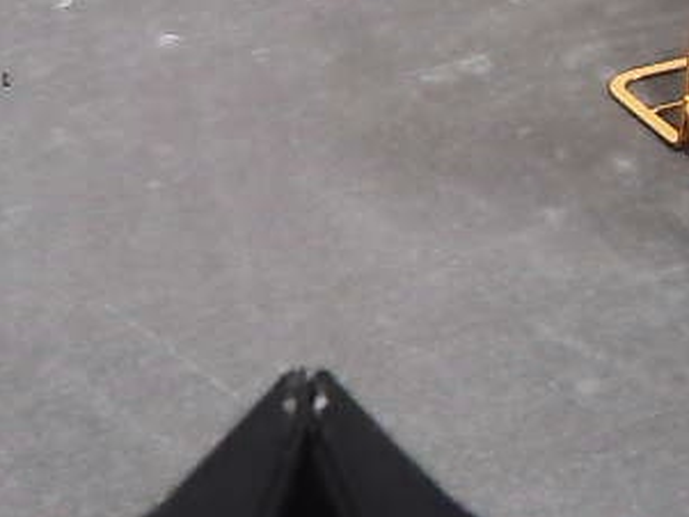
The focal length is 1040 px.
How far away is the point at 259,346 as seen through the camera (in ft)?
1.048

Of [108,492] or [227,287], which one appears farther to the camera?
[227,287]

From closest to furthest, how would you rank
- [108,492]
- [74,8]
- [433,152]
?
[108,492] < [433,152] < [74,8]

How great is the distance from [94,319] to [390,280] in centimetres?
9.6

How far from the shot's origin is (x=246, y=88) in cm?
44.7

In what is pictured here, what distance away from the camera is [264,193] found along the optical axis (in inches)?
15.11

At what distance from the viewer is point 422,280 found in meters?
0.337

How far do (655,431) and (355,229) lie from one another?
0.410ft

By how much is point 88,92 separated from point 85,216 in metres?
0.096

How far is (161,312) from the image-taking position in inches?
13.21

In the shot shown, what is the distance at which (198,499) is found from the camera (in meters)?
0.096

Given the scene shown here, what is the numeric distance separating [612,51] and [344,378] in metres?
0.218

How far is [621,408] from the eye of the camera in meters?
0.288

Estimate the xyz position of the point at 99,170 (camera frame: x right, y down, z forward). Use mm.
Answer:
(-96, -35, 404)

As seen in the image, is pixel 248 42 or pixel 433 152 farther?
pixel 248 42

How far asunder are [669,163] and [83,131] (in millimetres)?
233

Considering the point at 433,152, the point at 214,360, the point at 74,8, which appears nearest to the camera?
the point at 214,360

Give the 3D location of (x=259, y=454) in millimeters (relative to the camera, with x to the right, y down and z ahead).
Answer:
(-9, 20, 106)

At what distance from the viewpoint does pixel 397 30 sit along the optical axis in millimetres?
478

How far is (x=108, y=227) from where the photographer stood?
374 millimetres

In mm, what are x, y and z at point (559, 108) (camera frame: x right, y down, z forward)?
(85, -59, 411)

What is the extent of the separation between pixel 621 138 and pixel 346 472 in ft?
1.027

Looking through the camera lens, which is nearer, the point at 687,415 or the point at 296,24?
the point at 687,415
